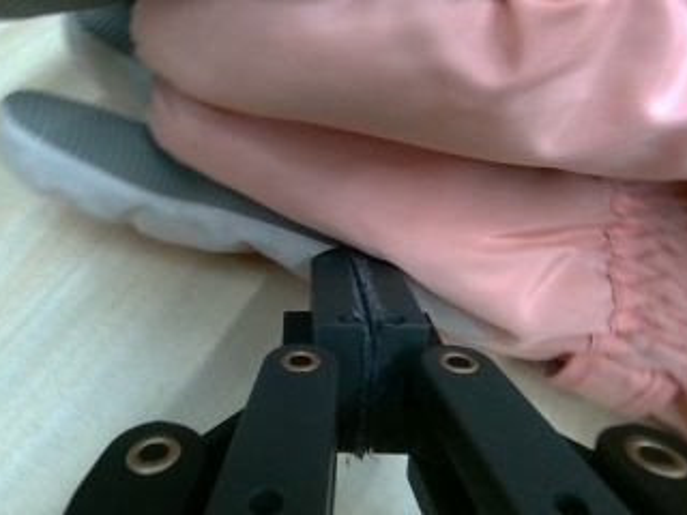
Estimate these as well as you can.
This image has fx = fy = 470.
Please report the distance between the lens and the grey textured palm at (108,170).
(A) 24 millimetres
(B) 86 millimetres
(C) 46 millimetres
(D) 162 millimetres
(B) 86 millimetres
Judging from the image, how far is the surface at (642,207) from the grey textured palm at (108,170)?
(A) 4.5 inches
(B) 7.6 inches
(A) 4.5 inches
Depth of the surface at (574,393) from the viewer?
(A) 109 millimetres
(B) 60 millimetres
(A) 109 millimetres
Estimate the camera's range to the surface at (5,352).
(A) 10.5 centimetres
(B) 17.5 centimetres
(A) 10.5 centimetres
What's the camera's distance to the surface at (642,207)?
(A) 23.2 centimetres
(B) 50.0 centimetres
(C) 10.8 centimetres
(C) 10.8 centimetres
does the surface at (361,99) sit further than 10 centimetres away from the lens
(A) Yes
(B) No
(B) No
